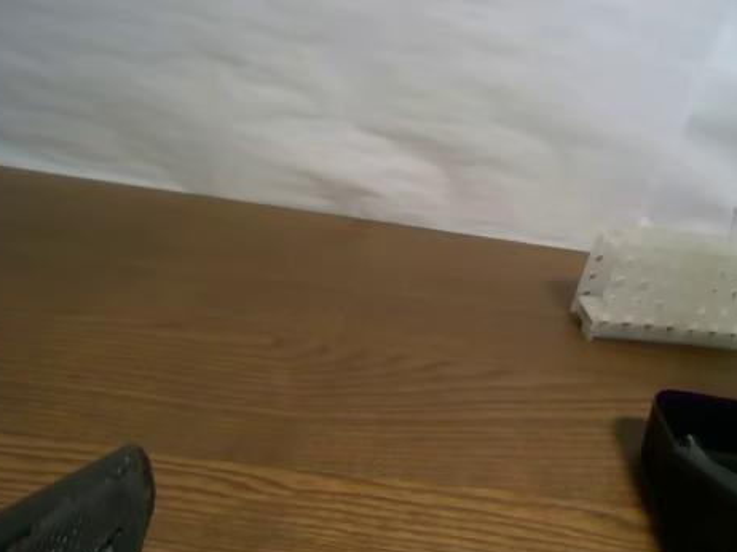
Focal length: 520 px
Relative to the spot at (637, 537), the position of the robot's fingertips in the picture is higher.
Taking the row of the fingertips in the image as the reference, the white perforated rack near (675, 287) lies above it.
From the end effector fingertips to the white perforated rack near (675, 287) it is 43.8 cm.
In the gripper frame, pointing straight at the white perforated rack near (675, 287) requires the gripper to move down.
